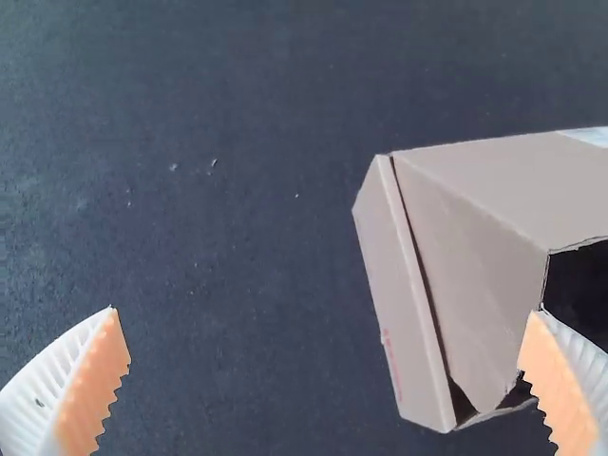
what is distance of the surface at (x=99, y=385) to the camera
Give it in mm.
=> 107 mm from the camera.
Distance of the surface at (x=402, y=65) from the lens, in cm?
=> I'd say 34.8 cm.
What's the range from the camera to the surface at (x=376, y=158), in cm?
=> It's 23.4 cm away.
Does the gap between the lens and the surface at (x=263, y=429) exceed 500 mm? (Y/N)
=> N
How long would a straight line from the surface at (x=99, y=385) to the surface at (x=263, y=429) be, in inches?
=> My estimate is 7.6 in.
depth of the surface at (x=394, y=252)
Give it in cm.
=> 23.9 cm, roughly.
